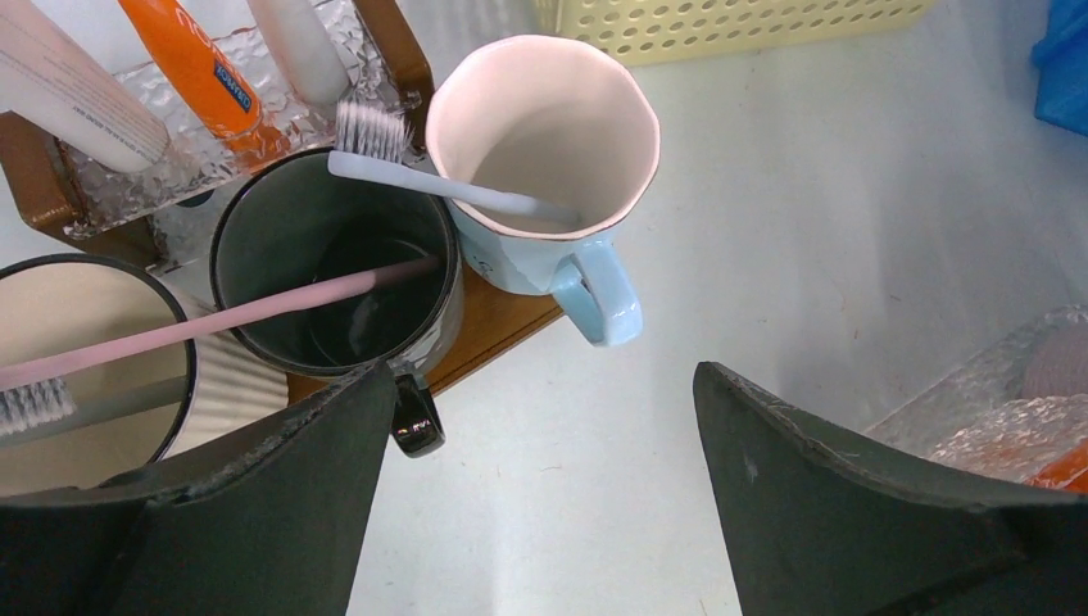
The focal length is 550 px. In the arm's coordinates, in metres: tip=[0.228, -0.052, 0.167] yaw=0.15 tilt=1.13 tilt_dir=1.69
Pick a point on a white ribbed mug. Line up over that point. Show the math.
White ribbed mug: at (81, 300)
Spot straight below the gripper: (526, 419)
Offset right in the picture ≈ -0.167 m
Offset up in the picture ≈ 0.035 m
Picture right, in the arm's axes = (cos(yaw), sin(yaw)) = (cos(0.15), sin(0.15)) = (0.989, 0.149)
Picture up, in the arm's axes = (-sin(yaw), cos(yaw)) = (-0.149, 0.989)
Move = offset right × picture right + offset up × picture up = -0.167 × (0.989, 0.149) + 0.035 × (-0.149, 0.989) = (-0.170, 0.010) m
Goal = tip + move = (0.228, -0.052) + (-0.170, 0.010) = (0.058, -0.042) m
Distance to move = √((-0.170)² + 0.010²) = 0.170 m
Lined up before the move (within 0.02 m)? 0.170 ≥ 0.02, so no
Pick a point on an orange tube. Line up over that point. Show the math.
Orange tube: at (213, 89)
Spot straight below the gripper: (526, 419)
Offset right in the picture ≈ -0.139 m
Offset up in the picture ≈ 0.133 m
Picture right, in the arm's axes = (cos(yaw), sin(yaw)) = (cos(0.15), sin(0.15)) = (0.989, 0.149)
Picture up, in the arm's axes = (-sin(yaw), cos(yaw)) = (-0.149, 0.989)
Move = offset right × picture right + offset up × picture up = -0.139 × (0.989, 0.149) + 0.133 × (-0.149, 0.989) = (-0.157, 0.111) m
Goal = tip + move = (0.228, -0.052) + (-0.157, 0.111) = (0.071, 0.059) m
Distance to move = √((-0.157)² + 0.111²) = 0.192 m
Lined up before the move (within 0.02 m)? 0.192 ≥ 0.02, so no
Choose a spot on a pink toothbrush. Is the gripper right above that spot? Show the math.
Pink toothbrush: at (21, 375)
Spot straight below the gripper: (526, 419)
Offset right in the picture ≈ -0.136 m
Offset up in the picture ≈ 0.000 m
Picture right, in the arm's axes = (cos(yaw), sin(yaw)) = (cos(0.15), sin(0.15)) = (0.989, 0.149)
Picture up, in the arm's axes = (-sin(yaw), cos(yaw)) = (-0.149, 0.989)
Move = offset right × picture right + offset up × picture up = -0.136 × (0.989, 0.149) + 0.000 × (-0.149, 0.989) = (-0.135, -0.020) m
Goal = tip + move = (0.228, -0.052) + (-0.135, -0.020) = (0.093, -0.072) m
Distance to move = √((-0.135)² + (-0.020)²) = 0.136 m
Lined up (within 0.02 m)? 0.136 ≥ 0.02, so no
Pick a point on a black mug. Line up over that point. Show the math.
Black mug: at (314, 225)
Spot straight below the gripper: (526, 419)
Offset right in the picture ≈ -0.100 m
Offset up in the picture ≈ 0.083 m
Picture right, in the arm's axes = (cos(yaw), sin(yaw)) = (cos(0.15), sin(0.15)) = (0.989, 0.149)
Picture up, in the arm's axes = (-sin(yaw), cos(yaw)) = (-0.149, 0.989)
Move = offset right × picture right + offset up × picture up = -0.100 × (0.989, 0.149) + 0.083 × (-0.149, 0.989) = (-0.111, 0.067) m
Goal = tip + move = (0.228, -0.052) + (-0.111, 0.067) = (0.117, 0.015) m
Distance to move = √((-0.111)² + 0.067²) = 0.130 m
Lined up before the move (within 0.02 m)? 0.130 ≥ 0.02, so no
